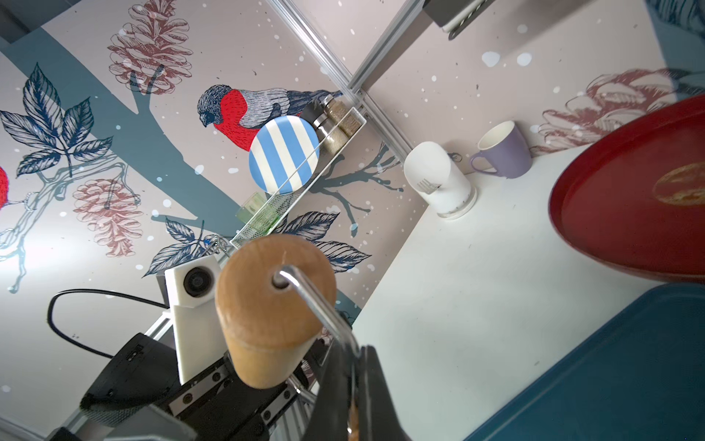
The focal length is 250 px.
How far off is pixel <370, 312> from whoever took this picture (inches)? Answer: approx. 25.6 inches
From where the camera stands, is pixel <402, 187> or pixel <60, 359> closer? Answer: pixel <60, 359>
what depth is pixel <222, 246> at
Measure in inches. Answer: approx. 23.4 inches
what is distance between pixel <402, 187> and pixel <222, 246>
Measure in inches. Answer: approx. 22.4 inches
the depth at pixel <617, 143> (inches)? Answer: approx. 16.8 inches
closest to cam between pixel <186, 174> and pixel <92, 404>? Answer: pixel <92, 404>
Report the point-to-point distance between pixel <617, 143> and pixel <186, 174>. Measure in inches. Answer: approx. 34.8 inches
